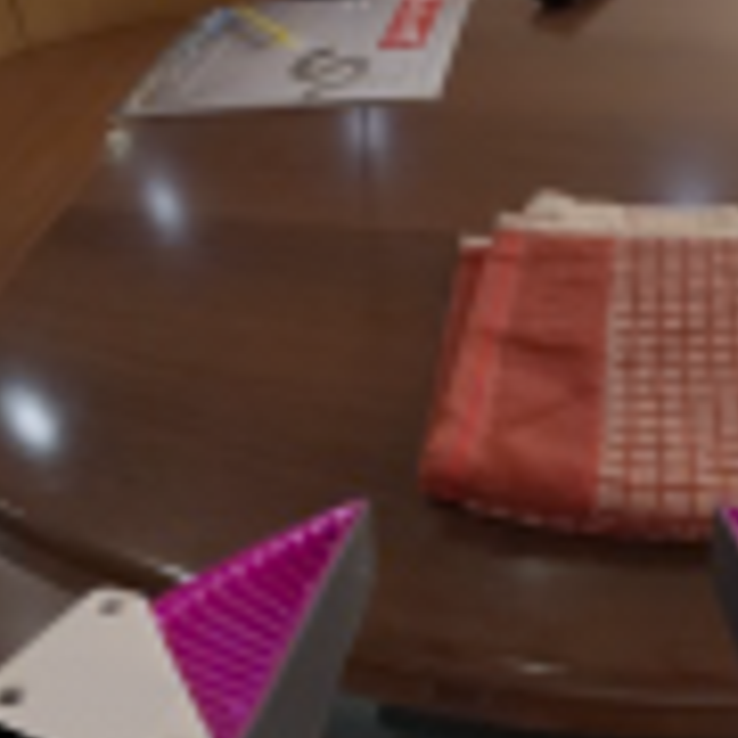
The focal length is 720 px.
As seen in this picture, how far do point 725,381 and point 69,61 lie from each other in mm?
3600

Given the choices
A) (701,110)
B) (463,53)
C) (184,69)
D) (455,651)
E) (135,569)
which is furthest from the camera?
(184,69)

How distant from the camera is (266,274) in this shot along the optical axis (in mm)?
383

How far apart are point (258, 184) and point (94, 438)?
0.642 ft

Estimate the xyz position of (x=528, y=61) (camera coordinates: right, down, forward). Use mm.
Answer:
(112, -226, 485)

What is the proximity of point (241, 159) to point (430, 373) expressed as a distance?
0.230 metres

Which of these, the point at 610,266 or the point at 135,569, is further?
the point at 610,266

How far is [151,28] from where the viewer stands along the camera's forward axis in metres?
3.150

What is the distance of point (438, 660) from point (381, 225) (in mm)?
238

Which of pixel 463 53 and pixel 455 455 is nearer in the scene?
pixel 455 455

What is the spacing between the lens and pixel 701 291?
29.0 centimetres

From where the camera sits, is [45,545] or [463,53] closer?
[45,545]

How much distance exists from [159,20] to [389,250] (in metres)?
3.389

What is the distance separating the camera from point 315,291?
0.366 m

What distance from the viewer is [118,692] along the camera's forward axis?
0.295 ft

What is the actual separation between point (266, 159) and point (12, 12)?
3.871 metres

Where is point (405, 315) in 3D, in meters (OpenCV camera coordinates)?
(0.017, -0.025, 0.345)

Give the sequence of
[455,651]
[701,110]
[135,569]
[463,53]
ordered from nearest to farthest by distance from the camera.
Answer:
[455,651]
[135,569]
[701,110]
[463,53]

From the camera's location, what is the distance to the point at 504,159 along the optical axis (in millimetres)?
410

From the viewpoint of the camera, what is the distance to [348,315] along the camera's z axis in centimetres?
35.1

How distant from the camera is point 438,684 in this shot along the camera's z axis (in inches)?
9.42

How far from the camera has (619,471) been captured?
24.0cm

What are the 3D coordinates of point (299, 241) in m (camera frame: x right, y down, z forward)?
(-0.040, -0.069, 0.395)
